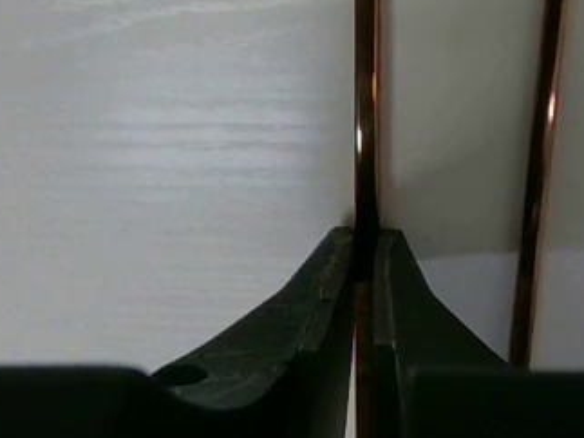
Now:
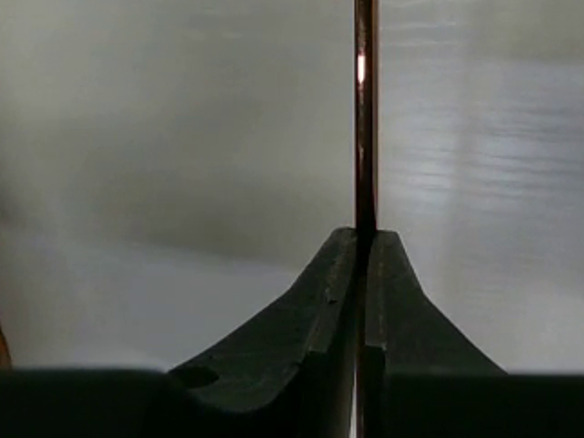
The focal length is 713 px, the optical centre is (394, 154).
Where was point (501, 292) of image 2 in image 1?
hidden
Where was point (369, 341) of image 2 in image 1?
on the gripper
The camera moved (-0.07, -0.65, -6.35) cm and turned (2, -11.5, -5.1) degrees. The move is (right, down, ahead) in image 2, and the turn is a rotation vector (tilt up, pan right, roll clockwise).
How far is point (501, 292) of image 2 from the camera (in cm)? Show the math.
In image 1: hidden, so can't triangulate
Depth by eye: about 21.3 cm
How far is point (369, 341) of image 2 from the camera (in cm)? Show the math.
In image 1: it moves with the camera, so can't triangulate
Depth by eye: about 8.8 cm
